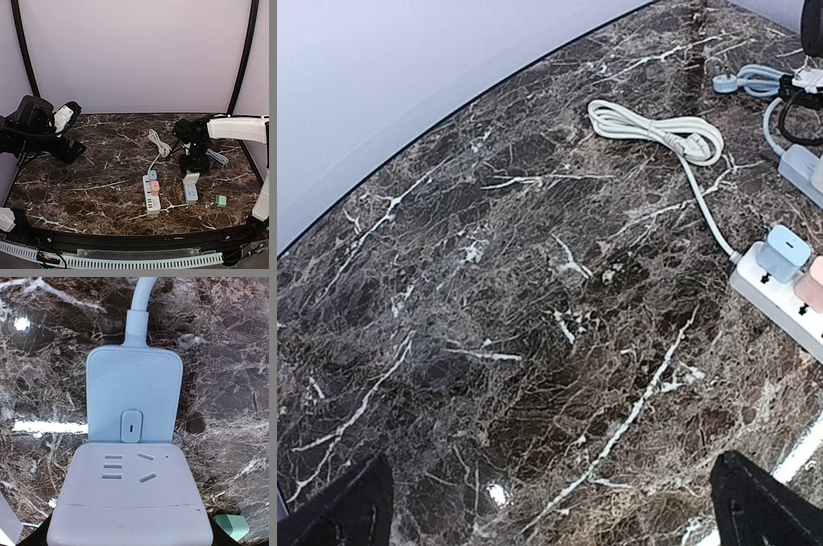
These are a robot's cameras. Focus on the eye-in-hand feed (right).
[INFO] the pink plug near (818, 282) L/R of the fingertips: right
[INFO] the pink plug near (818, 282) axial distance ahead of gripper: 195 mm
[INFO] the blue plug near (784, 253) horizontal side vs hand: right
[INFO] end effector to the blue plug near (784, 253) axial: 222 mm
